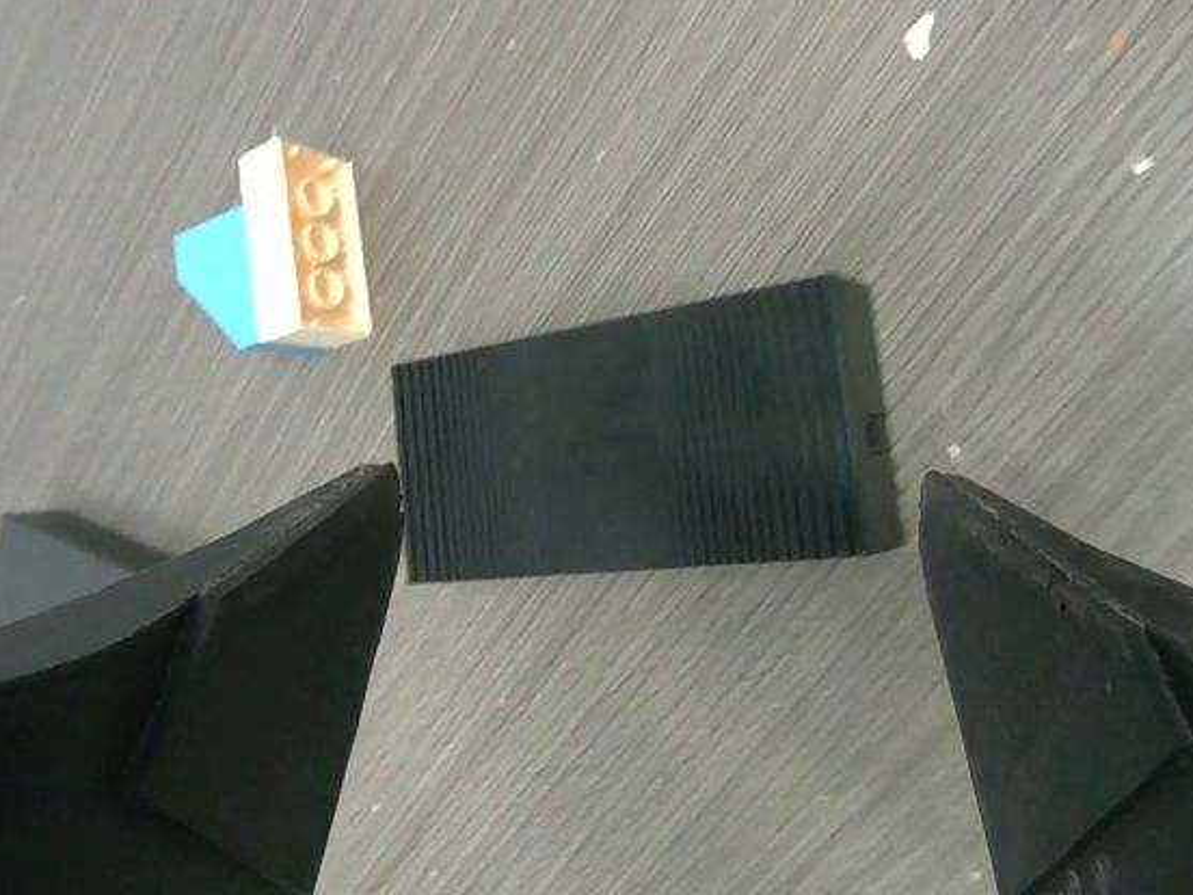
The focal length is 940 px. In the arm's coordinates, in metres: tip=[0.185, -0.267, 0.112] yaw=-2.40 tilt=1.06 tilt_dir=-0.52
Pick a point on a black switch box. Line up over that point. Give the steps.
Black switch box: at (662, 439)
Spot straight below the gripper: (811, 490)
Gap right in the image ~ -0.039 m
Gap up in the image ~ 0.012 m
Image right, in the arm's axes = (cos(yaw), sin(yaw)) = (cos(-2.40), sin(-2.40)) = (-0.737, -0.675)
Image up, in the arm's axes = (-sin(yaw), cos(yaw)) = (0.675, -0.737)
Move = gap right * image right + gap up * image up = -0.039 * (-0.737, -0.675) + 0.012 * (0.675, -0.737) = (0.037, 0.017) m
Goal = tip + move = (0.185, -0.267) + (0.037, 0.017) = (0.222, -0.250) m
Length of the move = sqrt(0.037**2 + 0.017**2) = 0.041 m
Already lined up (within 0.02 m)? 0.041 >= 0.02, so no
